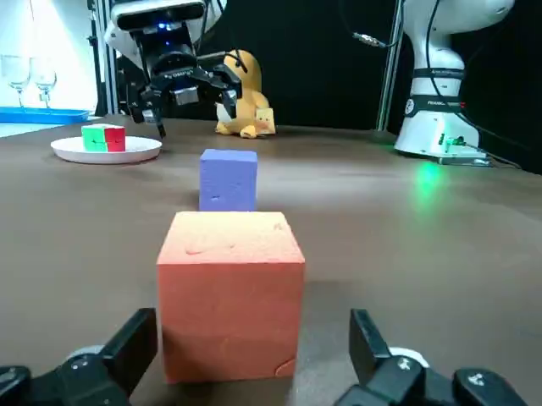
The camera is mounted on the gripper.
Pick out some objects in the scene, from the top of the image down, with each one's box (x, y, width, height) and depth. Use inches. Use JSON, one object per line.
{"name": "yellow plush toy", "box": [216, 51, 59, 88], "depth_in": 36.5}
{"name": "wine glass", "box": [0, 55, 30, 52], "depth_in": 43.1}
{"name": "wine glass", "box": [30, 58, 27, 50], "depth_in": 45.2}
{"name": "blue tray", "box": [0, 107, 89, 17], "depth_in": 40.5}
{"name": "white plate", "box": [51, 136, 111, 28], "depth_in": 24.2}
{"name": "purple cube", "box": [199, 149, 58, 62], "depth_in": 13.6}
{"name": "orange cube", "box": [158, 212, 147, 171], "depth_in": 5.4}

